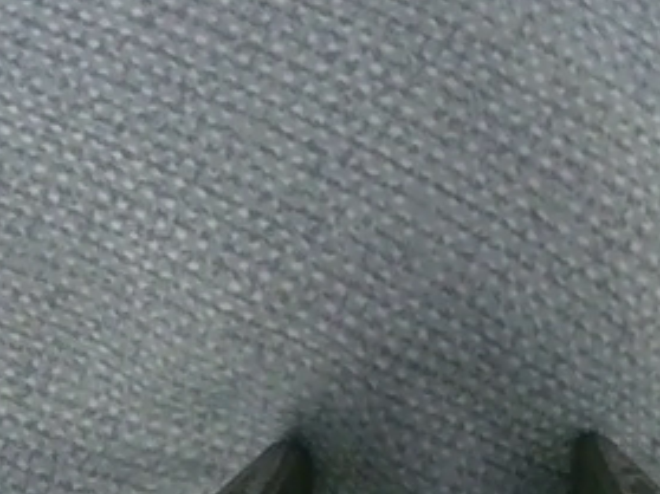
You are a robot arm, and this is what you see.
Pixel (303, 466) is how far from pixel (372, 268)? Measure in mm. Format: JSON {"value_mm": 29}
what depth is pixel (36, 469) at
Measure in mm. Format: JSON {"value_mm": 154}
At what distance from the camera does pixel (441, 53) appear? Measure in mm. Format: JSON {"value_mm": 146}
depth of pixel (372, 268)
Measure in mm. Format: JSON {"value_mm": 145}
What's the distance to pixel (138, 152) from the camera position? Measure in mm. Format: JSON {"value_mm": 150}
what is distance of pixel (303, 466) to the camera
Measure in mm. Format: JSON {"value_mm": 141}
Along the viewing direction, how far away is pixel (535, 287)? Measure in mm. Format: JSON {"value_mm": 141}
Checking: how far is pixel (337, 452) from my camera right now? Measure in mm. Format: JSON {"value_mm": 148}
